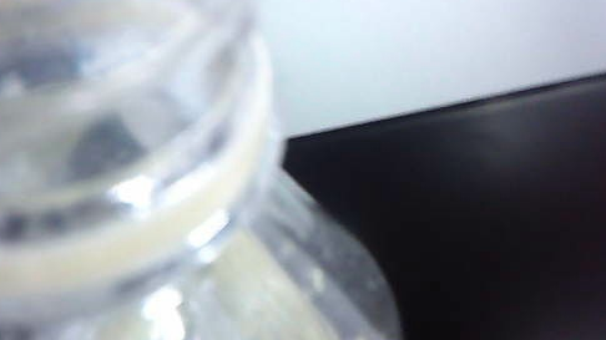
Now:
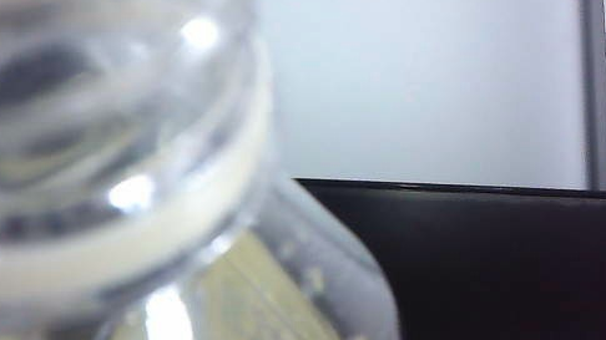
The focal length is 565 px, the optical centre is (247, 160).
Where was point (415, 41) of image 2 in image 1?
out of view
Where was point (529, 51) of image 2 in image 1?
out of view
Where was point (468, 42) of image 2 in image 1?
out of view
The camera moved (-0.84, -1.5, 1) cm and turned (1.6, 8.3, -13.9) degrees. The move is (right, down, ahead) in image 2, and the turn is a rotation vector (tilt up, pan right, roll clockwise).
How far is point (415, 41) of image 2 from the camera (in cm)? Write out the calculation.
Match in image 1: out of view, so can't triangulate
Depth: about 34.7 cm
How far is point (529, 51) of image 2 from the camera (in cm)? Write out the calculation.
Match in image 1: out of view, so can't triangulate
Depth: about 34.3 cm
